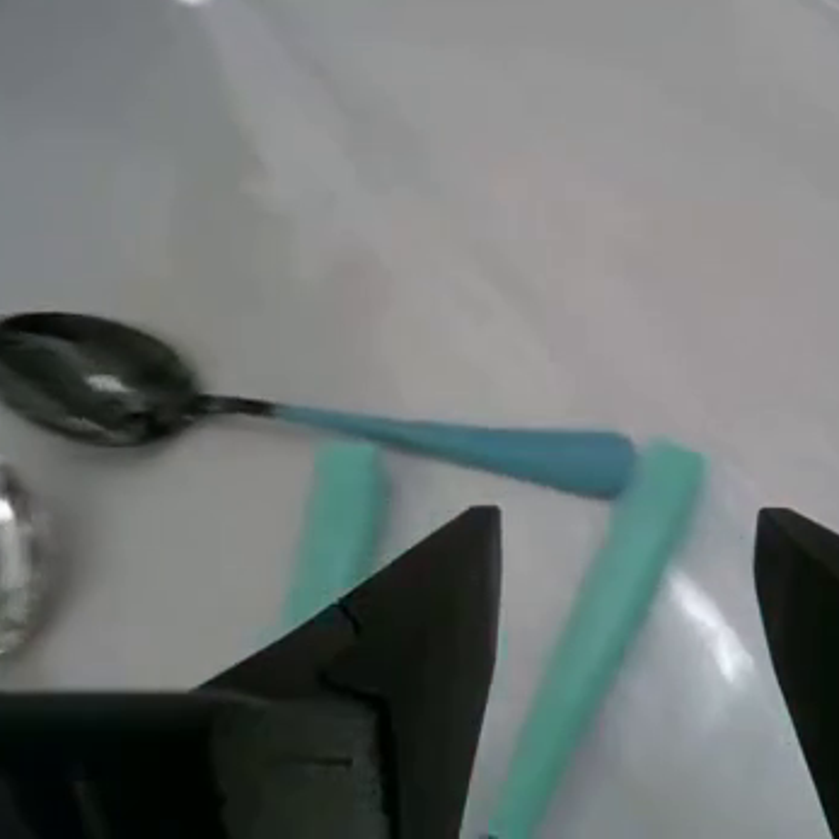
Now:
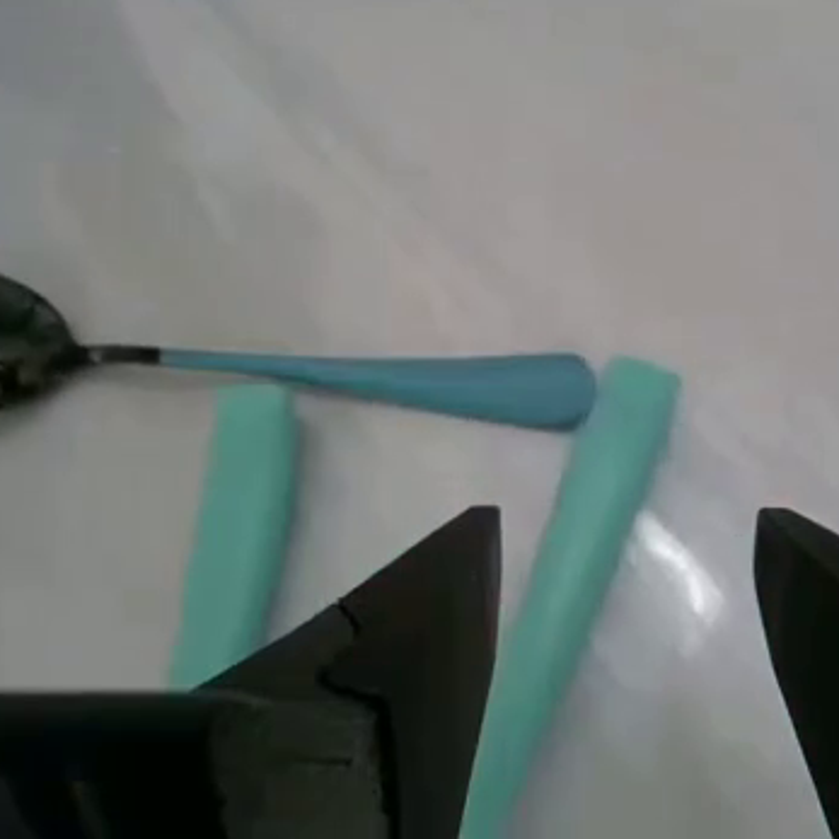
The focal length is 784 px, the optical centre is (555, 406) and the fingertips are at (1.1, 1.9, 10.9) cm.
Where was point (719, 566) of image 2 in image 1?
[740, 627]
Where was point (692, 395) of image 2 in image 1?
[720, 474]
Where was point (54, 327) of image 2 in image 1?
[186, 379]
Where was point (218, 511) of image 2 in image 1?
[313, 546]
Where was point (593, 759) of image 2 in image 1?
[616, 784]
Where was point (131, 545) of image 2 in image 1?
[240, 569]
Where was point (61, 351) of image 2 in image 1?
[191, 400]
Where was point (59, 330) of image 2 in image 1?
[190, 381]
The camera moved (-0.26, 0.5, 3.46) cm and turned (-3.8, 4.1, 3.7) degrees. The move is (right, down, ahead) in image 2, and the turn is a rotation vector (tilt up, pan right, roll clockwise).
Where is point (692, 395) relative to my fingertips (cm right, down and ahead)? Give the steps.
In image 1: (720, 474)
Lens distortion: small
Corrected for the turn = (720, 474) rotated by (3.8, -4.1, -3.7) degrees = (664, 413)
Parallax in x = 664 - 692 = -28 px
Pixels from centre = 664 - 555 = 109 px
Depth = (focal length * move right - pixels from centre * move ahead) / parallax = (784 * (-0.26) - 109 * 3.46) / (-28) = (-203.84 - 377.14) / (-28) = -580.98 / (-28) = 20.7 cm
Right of the camera = (x - centre x) * depth / focal length = (692 - 555) * 20.7 / 784 = 3.6 cm
Down from the camera = (y - centre y) * depth / focal length = (395 - 406) * 20.7 / 784 = -0.3 cm
From the fingertips = (right, down, depth) - fingertips = (3.6, -0.3, 20.7) - (1.1, 1.9, 10.9) = (2.5, -2.2, 9.8) cm
Between the fingers? no
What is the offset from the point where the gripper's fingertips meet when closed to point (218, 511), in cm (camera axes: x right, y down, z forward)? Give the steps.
In image 1: (313, 546)
Lens distortion: small
Corrected for the turn = (313, 546) rotated by (3.8, -4.1, -3.7) degrees = (261, 513)
Parallax in x = 261 - 218 = 43 px
Pixels from centre = 261 - 555 = -294 px
Depth = (focal length * move right - pixels from centre * move ahead) / parallax = (784 * (-0.26) - (-294) * 3.46) / 43 = (-203.84 - (-1017.24)) / 43 = 813.4 / 43 = 18.9 cm
Right of the camera = (x - centre x) * depth / focal length = (218 - 555) * 18.9 / 784 = -8.1 cm
Down from the camera = (y - centre y) * depth / focal length = (511 - 406) * 18.9 / 784 = 2.5 cm
From the fingertips = (right, down, depth) - fingertips = (-8.1, 2.5, 18.9) - (1.1, 1.9, 10.9) = (-9.2, 0.6, 8.0) cm
Between the fingers? no
